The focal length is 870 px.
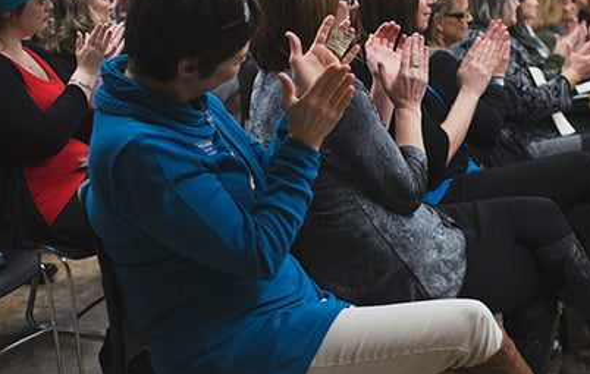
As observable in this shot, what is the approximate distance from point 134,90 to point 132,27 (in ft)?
0.31

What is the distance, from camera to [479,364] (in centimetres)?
144

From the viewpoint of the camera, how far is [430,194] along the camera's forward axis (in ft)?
7.43

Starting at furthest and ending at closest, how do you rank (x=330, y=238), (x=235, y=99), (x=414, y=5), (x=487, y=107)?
(x=235, y=99)
(x=487, y=107)
(x=414, y=5)
(x=330, y=238)

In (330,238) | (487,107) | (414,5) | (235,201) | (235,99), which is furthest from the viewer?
(235,99)

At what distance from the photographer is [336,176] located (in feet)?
5.49

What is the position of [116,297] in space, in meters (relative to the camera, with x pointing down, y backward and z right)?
(0.19, -1.58, -0.31)

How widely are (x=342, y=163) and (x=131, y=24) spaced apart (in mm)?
495

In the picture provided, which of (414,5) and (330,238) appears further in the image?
(414,5)

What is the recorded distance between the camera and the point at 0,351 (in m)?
2.75

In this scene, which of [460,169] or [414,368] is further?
[460,169]

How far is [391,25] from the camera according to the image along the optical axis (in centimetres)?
196

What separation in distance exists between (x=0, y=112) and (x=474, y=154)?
142 cm

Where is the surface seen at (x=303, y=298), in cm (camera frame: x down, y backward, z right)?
(19, -148, 1)

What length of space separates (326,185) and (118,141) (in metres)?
0.49

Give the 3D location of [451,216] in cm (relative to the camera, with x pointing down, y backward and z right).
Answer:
(7, -199, 36)

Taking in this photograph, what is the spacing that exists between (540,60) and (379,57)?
2.01 metres

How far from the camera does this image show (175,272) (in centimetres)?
140

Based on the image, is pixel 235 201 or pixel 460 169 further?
pixel 460 169

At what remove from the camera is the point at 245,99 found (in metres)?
3.01

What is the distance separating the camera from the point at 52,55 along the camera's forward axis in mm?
2978

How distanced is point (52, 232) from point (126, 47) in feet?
4.31

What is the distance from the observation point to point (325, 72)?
141 centimetres
